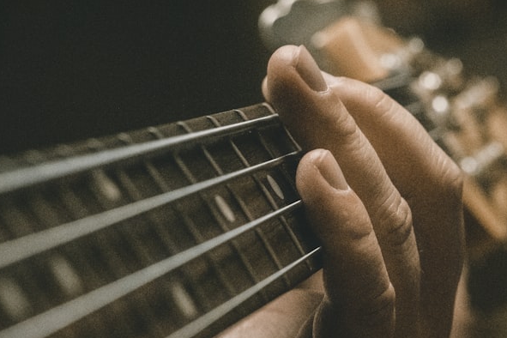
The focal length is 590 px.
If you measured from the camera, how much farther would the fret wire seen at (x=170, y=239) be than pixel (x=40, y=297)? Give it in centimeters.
Approximately 2.5 centimetres.
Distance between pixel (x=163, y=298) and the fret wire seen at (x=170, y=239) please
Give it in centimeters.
approx 1.6 centimetres
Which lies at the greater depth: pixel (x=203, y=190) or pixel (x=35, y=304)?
I'd go with pixel (x=203, y=190).
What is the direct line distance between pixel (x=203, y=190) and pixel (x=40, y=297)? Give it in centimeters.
My estimate is 5.7 centimetres.
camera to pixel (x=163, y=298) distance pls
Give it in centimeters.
Maybe 15.3 centimetres.
